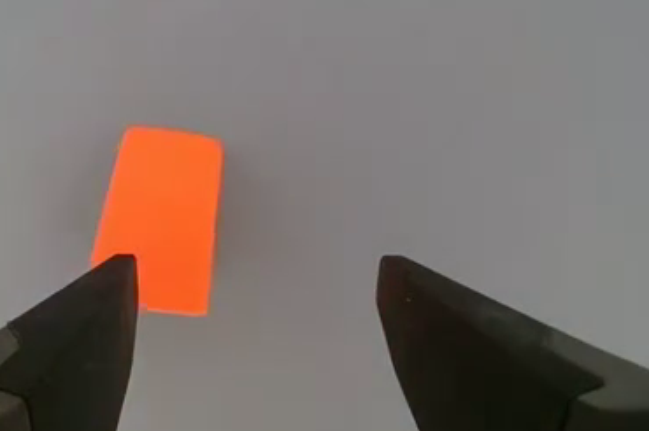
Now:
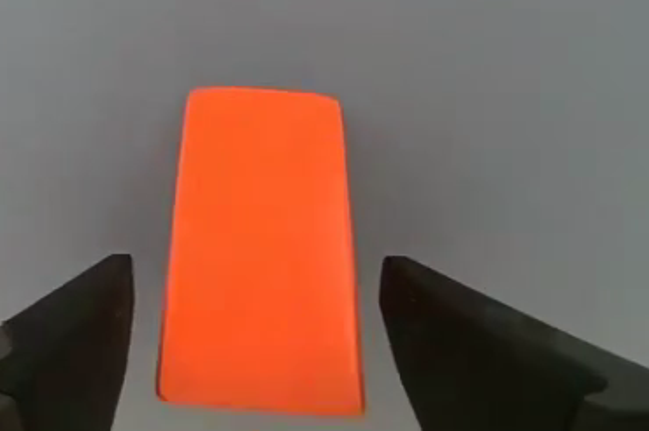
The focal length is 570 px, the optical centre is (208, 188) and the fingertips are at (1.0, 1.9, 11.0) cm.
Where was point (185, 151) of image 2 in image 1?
[115, 175]
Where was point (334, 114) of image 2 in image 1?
[217, 152]
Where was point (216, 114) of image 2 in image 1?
[141, 147]
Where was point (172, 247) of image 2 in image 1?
[95, 251]
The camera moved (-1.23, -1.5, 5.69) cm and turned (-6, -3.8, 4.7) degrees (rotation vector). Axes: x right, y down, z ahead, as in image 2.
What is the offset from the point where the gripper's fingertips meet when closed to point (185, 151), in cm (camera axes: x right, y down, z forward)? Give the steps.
Match in image 1: (115, 175)
Lens distortion: small
Corrected for the turn = (115, 175) rotated by (6, 3.8, -4.7) degrees = (150, 121)
Shift in x = 150 - 185 = -35 px
Pixels from centre = 150 - 208 = -58 px
Depth = (focal length · move right - pixels from centre · move ahead) / shift = (570 · (-1.23) - (-58) · 5.69) / (-35) = (-701.1 - (-330.02)) / (-35) = -371.08 / (-35) = 10.6 cm
Right of the camera = (x - centre x) · depth / focal length = (185 - 208) · 10.6 / 570 = -0.4 cm
Down from the camera = (y - centre y) · depth / focal length = (151 - 188) · 10.6 / 570 = -0.7 cm
From the fingertips = (right, down, depth) - fingertips = (-0.4, -0.7, 10.6) - (1.0, 1.9, 11.0) = (-1.4, -2.6, -0.4) cm
Would the fingertips close on that exact spot? no
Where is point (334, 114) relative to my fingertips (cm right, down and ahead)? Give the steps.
Match in image 1: (217, 152)
Lens distortion: small
Corrected for the turn = (217, 152) rotated by (6, 3.8, -4.7) degrees = (250, 89)
Shift in x = 250 - 334 = -84 px
Pixels from centre = 250 - 208 = 42 px
Depth = (focal length · move right - pixels from centre · move ahead) / shift = (570 · (-1.23) - 42 · 5.69) / (-84) = (-701.1 - 238.98) / (-84) = -940.08 / (-84) = 11.2 cm
Right of the camera = (x - centre x) · depth / focal length = (334 - 208) · 11.2 / 570 = 2.5 cm
Down from the camera = (y - centre y) · depth / focal length = (114 - 188) · 11.2 / 570 = -1.5 cm
From the fingertips = (right, down, depth) - fingertips = (2.5, -1.5, 11.2) - (1.0, 1.9, 11.0) = (1.5, -3.4, 0.2) cm
Would the fingertips close on that exact spot? no
